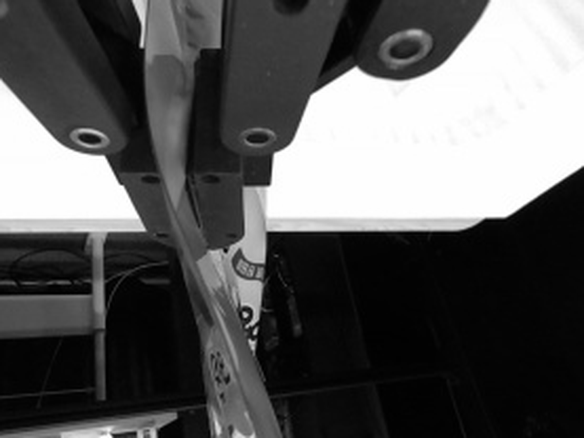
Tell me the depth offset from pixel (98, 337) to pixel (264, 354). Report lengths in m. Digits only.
0.53
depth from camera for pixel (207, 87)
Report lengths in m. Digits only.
0.08
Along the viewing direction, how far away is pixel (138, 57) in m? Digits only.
0.08
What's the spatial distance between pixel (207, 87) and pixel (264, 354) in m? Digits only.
2.02
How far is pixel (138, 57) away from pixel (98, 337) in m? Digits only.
1.59
